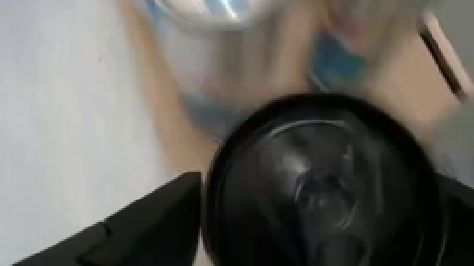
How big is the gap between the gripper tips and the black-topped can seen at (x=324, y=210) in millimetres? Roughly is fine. 18 mm
